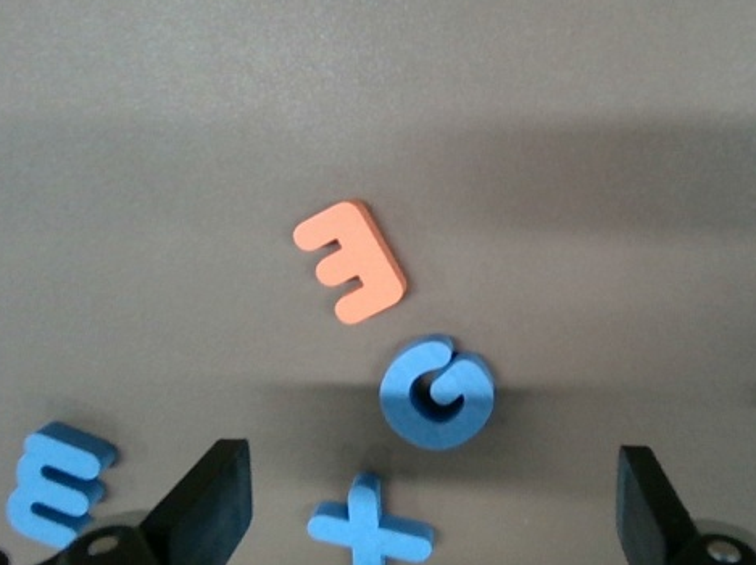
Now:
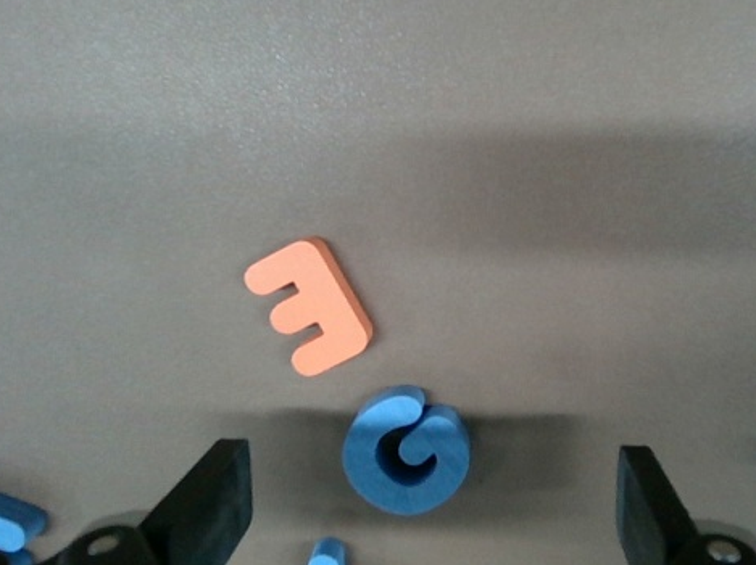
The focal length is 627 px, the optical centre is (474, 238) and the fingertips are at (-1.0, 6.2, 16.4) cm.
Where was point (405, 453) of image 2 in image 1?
[436, 394]
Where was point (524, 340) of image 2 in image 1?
[543, 294]
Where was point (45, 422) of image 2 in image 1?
[114, 367]
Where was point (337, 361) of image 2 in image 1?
[375, 310]
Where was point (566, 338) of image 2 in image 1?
[582, 293]
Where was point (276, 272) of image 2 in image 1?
[321, 231]
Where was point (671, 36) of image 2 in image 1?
[678, 15]
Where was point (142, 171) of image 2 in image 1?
[201, 140]
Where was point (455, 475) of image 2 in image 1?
[481, 414]
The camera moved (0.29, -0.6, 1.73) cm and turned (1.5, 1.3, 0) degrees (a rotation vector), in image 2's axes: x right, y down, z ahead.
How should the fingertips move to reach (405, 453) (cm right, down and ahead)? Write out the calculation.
In image 1: (436, 394)
Lens distortion: small
Corrected for the turn = (436, 394) rotated by (-1.5, -1.3, 0) degrees = (421, 412)
Disparity in y = 412 - 453 = -41 px
Pixels from centre = 412 - 238 = 174 px
Depth = (focal length * move down - pixels from centre * move ahead) / disparity = (627 * (-0.6) - 174 * 1.73) / (-41) = (-376.2 - 301.02) / (-41) = -677.22 / (-41) = 16.5 cm
Right of the camera = (x - centre x) * depth / focal length = (405 - 474) * 16.5 / 627 = -1.8 cm
Down from the camera = (y - centre y) * depth / focal length = (453 - 238) * 16.5 / 627 = 5.7 cm
Offset = (right, down, depth) - fingertips = (-1.8, 5.7, 16.5) - (-1.0, 6.2, 16.4) = (-0.8, -0.5, 0.1) cm
Would the fingertips close on that exact spot? yes
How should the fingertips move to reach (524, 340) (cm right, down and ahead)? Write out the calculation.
In image 1: (543, 294)
Lens distortion: small
Corrected for the turn = (543, 294) rotated by (-1.5, -1.3, 0) degrees = (529, 310)
Disparity in y = 310 - 340 = -30 px
Pixels from centre = 310 - 238 = 72 px
Depth = (focal length * move down - pixels from centre * move ahead) / disparity = (627 * (-0.6) - 72 * 1.73) / (-30) = (-376.2 - 124.56) / (-30) = -500.76 / (-30) = 16.7 cm
Right of the camera = (x - centre x) * depth / focal length = (524 - 474) * 16.7 / 627 = 1.3 cm
Down from the camera = (y - centre y) * depth / focal length = (340 - 238) * 16.7 / 627 = 2.7 cm
Offset = (right, down, depth) - fingertips = (1.3, 2.7, 16.7) - (-1.0, 6.2, 16.4) = (2.3, -3.5, 0.3) cm
Would the fingertips close on that exact spot? no
